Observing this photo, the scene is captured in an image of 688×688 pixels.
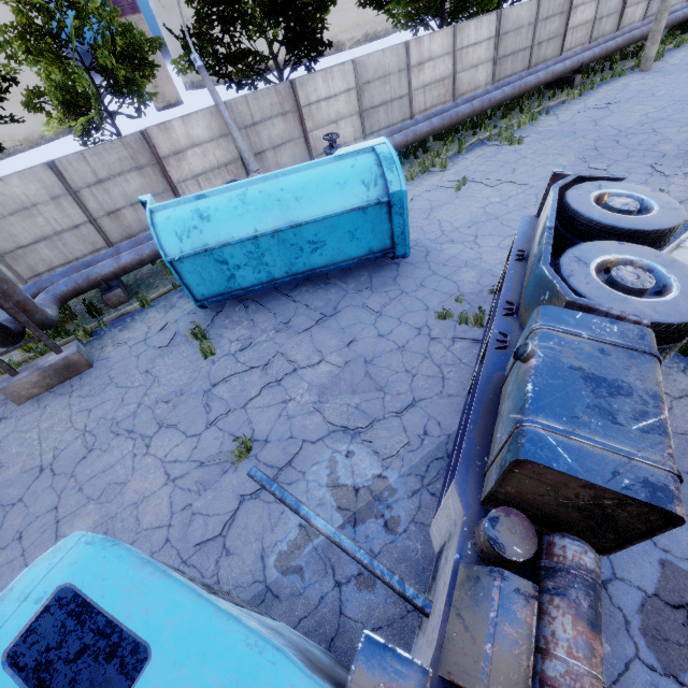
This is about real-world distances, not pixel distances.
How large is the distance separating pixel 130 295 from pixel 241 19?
12.2 meters

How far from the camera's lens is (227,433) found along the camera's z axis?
250 inches

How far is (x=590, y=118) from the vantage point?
556 inches

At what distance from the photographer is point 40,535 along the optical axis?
18.5ft

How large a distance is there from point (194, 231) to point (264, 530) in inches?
244

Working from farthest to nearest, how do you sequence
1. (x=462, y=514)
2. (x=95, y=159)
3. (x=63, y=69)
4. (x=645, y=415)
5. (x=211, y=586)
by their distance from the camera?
(x=63, y=69) → (x=95, y=159) → (x=211, y=586) → (x=462, y=514) → (x=645, y=415)

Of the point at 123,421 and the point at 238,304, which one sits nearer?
the point at 123,421

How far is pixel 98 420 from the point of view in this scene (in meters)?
7.29

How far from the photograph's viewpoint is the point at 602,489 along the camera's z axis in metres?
1.84

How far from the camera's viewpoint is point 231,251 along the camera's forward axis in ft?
25.7

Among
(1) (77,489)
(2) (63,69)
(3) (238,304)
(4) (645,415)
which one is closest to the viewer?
(4) (645,415)

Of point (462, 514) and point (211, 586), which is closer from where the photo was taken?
point (462, 514)

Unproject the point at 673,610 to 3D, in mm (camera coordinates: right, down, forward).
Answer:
(3392, 2739, 3541)

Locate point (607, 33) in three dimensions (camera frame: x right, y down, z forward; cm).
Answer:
(1653, -1943, 2155)

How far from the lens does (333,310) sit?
8383 millimetres

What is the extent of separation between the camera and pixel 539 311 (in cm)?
269

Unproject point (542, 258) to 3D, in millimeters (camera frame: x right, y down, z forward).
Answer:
(1972, -850, 3420)

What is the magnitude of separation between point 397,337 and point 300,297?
3.02 meters

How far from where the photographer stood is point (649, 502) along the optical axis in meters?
1.71

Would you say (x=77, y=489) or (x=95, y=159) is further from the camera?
(x=95, y=159)

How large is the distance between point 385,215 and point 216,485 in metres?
6.48

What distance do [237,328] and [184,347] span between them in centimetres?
133

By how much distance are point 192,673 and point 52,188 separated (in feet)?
46.1
